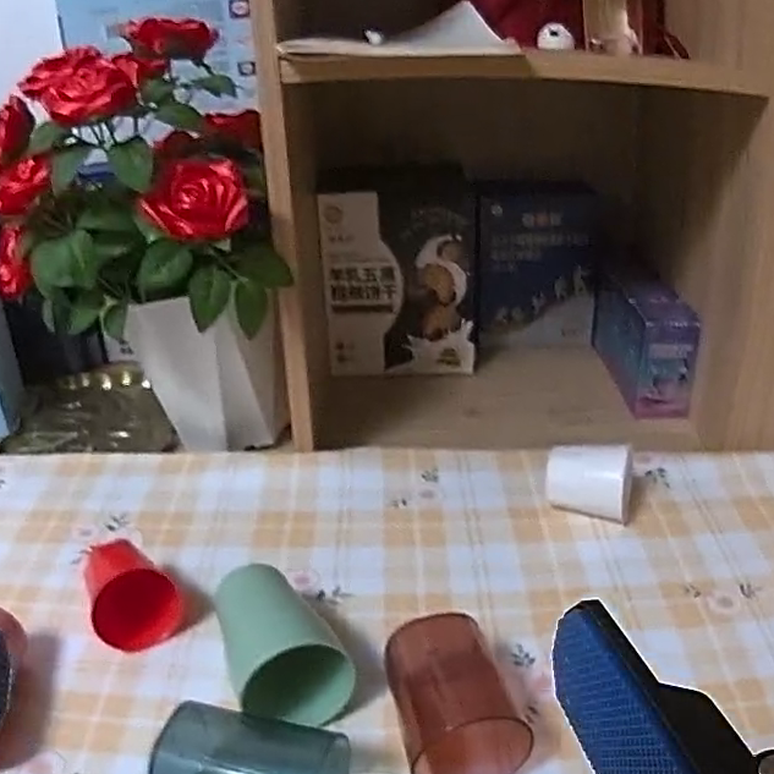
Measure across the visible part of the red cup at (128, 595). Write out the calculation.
Actual size ≈ 6.2 cm
Opposite edges: (89, 602), (177, 588)
Size in the image = √((177 − 89)² + (602 − 588)²) = 89 px
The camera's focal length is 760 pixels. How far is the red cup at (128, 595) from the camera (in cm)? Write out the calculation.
Distance from the camera = focal length × actual size ÷ size in the image = 760 × 6.2 ÷ 89 = 52.9 cm
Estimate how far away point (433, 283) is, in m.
0.812
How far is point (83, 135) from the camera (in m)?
0.540
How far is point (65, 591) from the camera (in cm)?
56.2
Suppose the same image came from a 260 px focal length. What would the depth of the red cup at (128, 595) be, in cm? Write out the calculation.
Distance from the camera = focal length × actual size ÷ size in the image = 260 × 6.2 ÷ 89 = 18.1 cm
